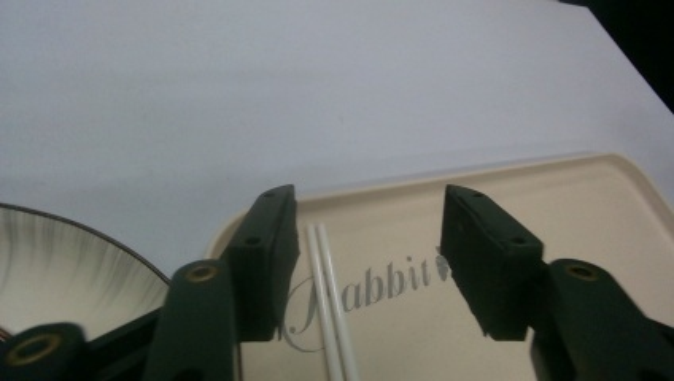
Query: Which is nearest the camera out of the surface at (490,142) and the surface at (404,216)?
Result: the surface at (404,216)
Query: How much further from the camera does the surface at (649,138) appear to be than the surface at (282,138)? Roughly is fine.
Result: approx. 18cm
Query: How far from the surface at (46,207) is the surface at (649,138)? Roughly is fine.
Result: approx. 52cm
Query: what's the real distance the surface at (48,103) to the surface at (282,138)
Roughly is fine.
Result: approx. 11cm
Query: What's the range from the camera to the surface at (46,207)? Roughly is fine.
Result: approx. 14cm
